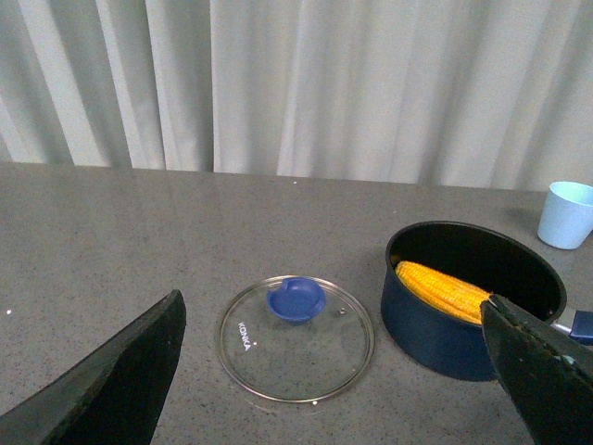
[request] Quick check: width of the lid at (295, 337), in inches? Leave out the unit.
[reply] 6.5
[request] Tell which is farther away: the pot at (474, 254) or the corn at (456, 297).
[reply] pot
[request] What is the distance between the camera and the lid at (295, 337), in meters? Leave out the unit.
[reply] 0.398
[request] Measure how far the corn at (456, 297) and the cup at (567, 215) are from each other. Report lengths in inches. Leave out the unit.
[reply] 12.5
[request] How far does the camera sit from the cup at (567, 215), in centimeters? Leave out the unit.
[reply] 52.9
